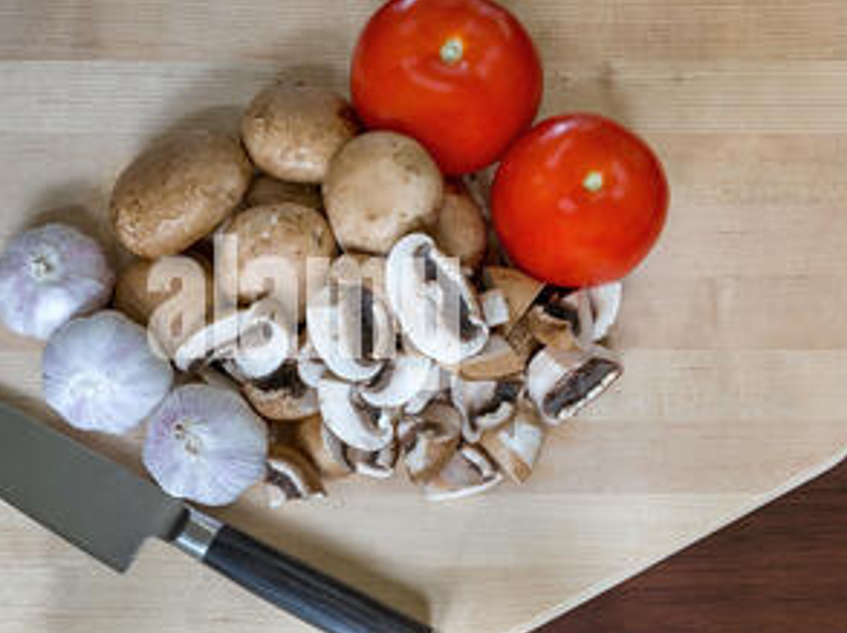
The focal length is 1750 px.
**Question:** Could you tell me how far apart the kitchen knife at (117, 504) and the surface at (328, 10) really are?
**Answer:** ~9.3 inches

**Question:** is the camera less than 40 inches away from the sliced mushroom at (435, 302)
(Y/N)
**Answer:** Y

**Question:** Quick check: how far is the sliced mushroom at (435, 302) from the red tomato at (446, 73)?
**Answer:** ~3.7 inches

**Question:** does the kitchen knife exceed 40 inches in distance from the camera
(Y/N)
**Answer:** N

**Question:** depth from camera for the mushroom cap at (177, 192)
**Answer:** ~28.6 inches

